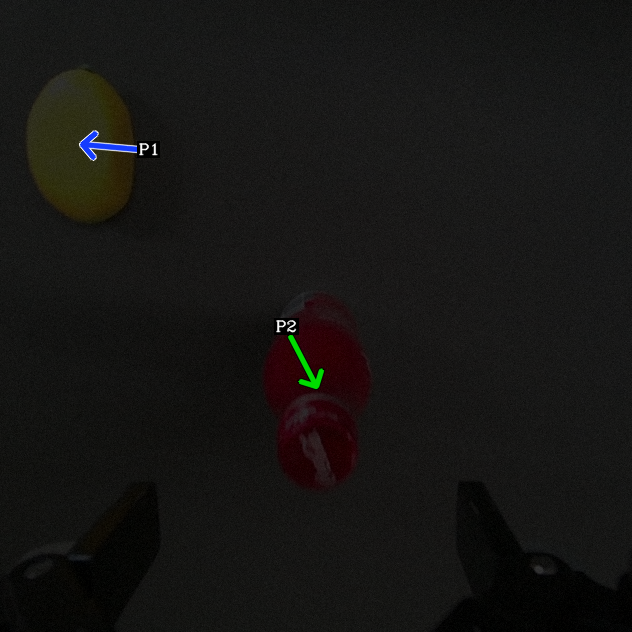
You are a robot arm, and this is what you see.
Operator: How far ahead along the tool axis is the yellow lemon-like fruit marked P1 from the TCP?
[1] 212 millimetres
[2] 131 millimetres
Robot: [2]
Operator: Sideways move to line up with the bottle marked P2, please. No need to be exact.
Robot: right: 3 millimetres
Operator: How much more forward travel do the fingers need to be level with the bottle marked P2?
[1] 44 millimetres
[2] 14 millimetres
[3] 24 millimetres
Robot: [1]
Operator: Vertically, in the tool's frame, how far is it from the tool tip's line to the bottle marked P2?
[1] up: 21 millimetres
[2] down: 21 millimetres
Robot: [1]
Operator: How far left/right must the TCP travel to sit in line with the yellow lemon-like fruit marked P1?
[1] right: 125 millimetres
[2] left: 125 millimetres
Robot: [2]
